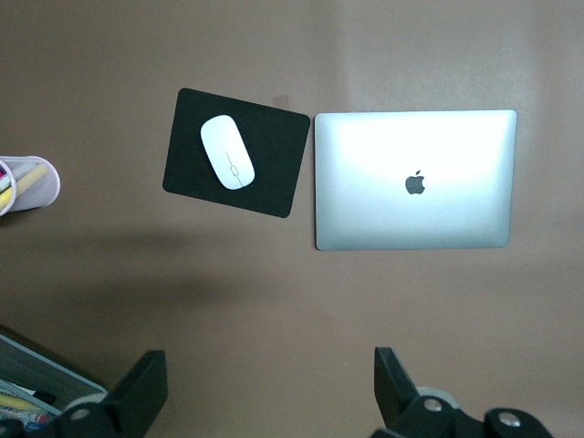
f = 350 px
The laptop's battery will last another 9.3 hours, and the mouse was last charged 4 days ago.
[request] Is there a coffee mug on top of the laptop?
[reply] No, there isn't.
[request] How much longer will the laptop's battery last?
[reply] The laptop's battery will last another 9.3 hours.
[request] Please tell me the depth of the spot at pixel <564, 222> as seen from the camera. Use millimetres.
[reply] 550 mm.
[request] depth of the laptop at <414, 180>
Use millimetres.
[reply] 540 mm.
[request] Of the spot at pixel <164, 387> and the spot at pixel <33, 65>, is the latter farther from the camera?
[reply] Yes.
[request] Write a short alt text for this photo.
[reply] A robot's view from above of a silver laptop beside a white mouse on a black mouse pad, with a pen holder to the left.
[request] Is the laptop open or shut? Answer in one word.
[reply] Shut
